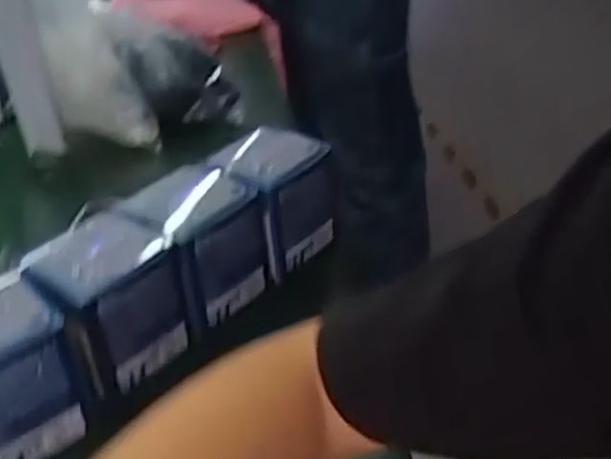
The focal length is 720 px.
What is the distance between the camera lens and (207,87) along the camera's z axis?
0.86 meters

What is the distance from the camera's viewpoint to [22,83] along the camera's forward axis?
0.74m

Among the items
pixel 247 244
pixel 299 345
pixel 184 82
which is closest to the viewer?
pixel 299 345

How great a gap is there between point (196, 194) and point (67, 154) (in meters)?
0.29

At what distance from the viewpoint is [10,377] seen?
0.41 metres

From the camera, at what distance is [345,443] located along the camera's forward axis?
0.34 m

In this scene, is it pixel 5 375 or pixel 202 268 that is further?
pixel 202 268

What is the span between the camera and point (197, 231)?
1.639 feet

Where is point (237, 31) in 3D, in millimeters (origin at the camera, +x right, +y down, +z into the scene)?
(-116, -335, 1223)

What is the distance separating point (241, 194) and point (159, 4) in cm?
82.7

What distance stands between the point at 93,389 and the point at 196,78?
19.44 inches

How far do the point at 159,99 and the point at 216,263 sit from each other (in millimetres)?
365

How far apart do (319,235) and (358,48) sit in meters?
0.73

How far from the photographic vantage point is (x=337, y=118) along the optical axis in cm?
144.2

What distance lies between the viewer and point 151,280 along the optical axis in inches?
18.83

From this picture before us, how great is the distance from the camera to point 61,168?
809 millimetres

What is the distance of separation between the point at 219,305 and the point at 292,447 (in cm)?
23.5

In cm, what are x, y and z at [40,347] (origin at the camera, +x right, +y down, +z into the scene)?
(-15.4, 6.8, 41.6)

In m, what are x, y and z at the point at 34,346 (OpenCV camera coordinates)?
(-0.158, 0.068, 0.416)

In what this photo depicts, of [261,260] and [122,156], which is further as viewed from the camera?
[122,156]

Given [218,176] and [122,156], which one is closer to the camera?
[218,176]

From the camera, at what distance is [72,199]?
2.801ft

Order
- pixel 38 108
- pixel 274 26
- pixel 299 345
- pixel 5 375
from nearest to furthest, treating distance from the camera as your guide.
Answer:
pixel 299 345
pixel 5 375
pixel 38 108
pixel 274 26
